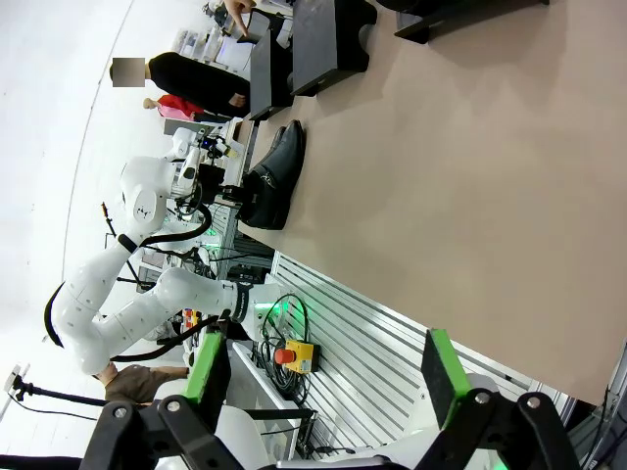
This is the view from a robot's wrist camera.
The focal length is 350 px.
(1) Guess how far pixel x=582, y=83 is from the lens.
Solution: about 245 millimetres
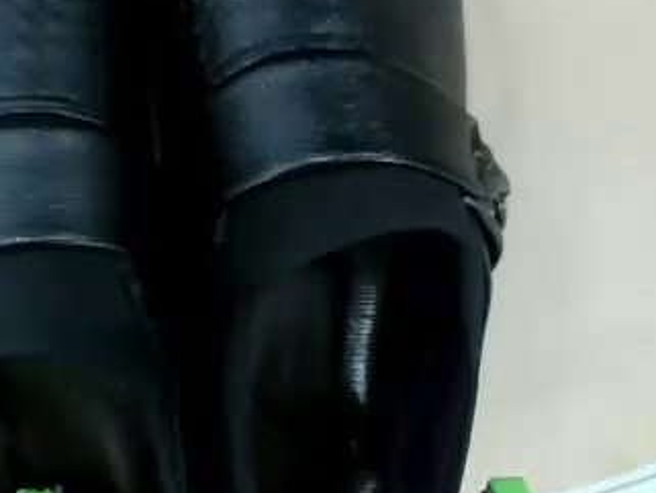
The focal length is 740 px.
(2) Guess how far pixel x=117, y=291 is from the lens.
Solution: about 120 millimetres
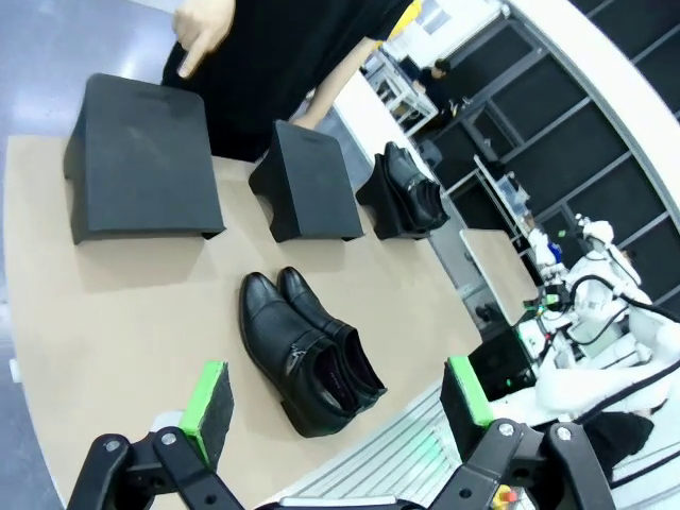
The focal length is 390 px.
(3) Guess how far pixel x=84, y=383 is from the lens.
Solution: about 352 millimetres
